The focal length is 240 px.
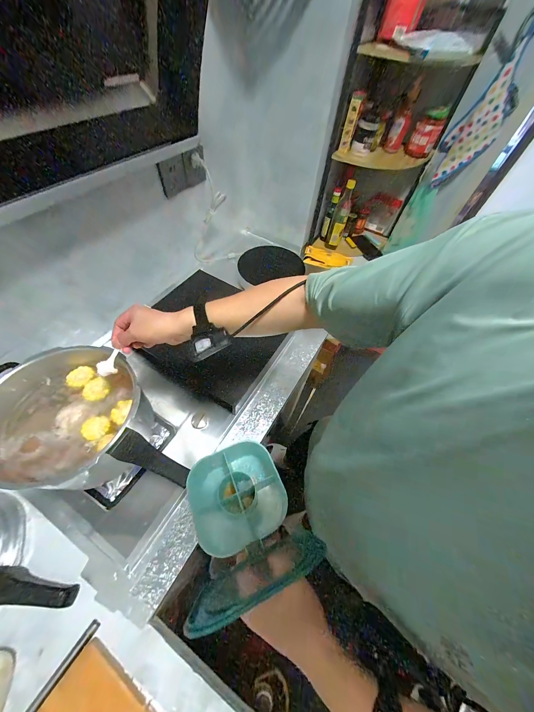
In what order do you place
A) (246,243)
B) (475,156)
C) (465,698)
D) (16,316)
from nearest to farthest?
(465,698)
(16,316)
(475,156)
(246,243)

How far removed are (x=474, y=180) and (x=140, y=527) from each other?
1.424 meters

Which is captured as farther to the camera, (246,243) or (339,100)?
(246,243)

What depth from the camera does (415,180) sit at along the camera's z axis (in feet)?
2.852

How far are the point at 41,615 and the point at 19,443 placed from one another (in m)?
0.295

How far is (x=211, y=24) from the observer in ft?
1.533

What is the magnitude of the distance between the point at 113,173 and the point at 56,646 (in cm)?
95.8

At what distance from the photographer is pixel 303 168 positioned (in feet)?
2.796

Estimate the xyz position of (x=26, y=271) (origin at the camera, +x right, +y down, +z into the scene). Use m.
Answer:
(-0.517, -0.182, 0.520)

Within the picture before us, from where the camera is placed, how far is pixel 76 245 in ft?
1.801

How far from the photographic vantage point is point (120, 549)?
0.479 m

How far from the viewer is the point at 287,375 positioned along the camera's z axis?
2.419ft

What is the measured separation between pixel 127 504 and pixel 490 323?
677mm

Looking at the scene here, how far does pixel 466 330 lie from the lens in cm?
19.9

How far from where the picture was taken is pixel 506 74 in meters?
0.642

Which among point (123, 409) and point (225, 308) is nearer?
point (225, 308)

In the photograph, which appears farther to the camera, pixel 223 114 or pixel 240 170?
pixel 240 170

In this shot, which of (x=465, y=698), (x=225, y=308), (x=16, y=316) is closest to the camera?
(x=465, y=698)

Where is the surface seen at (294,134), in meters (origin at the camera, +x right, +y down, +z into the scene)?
(0.082, -0.667, 0.731)

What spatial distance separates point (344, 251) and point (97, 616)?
1290 millimetres

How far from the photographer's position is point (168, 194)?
68.1 centimetres

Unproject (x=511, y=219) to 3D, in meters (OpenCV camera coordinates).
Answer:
(0.192, -0.107, 0.190)

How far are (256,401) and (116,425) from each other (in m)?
0.342
